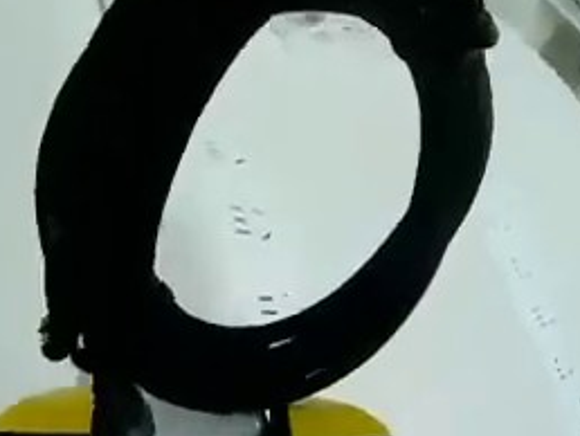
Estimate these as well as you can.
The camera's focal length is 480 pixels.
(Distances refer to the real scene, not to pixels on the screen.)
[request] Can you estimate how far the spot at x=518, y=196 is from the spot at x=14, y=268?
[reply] Roughly 41.7 cm in a straight line.
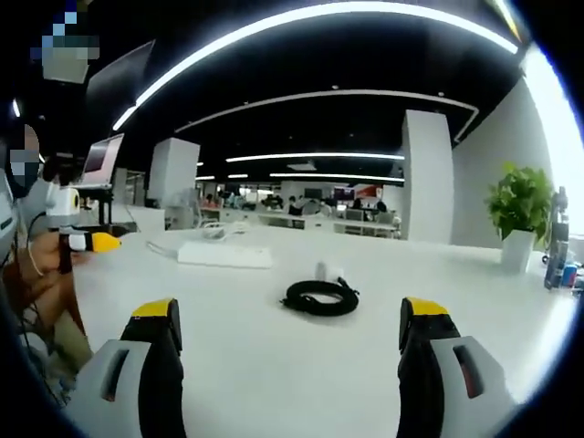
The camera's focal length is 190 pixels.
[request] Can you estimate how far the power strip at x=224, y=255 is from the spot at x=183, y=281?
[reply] Roughly 12.4 cm in a straight line.
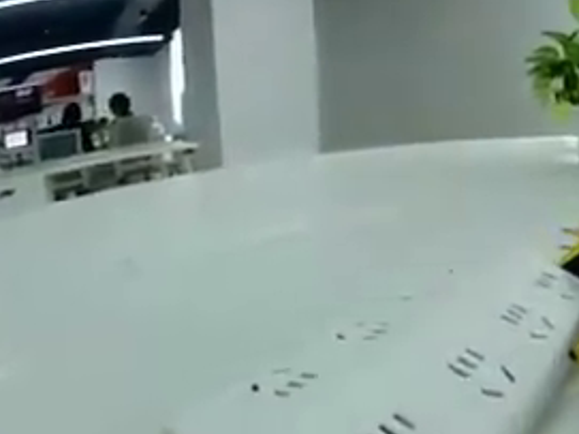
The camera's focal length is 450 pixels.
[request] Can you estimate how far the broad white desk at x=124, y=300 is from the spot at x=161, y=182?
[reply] Roughly 56.8 cm in a straight line.
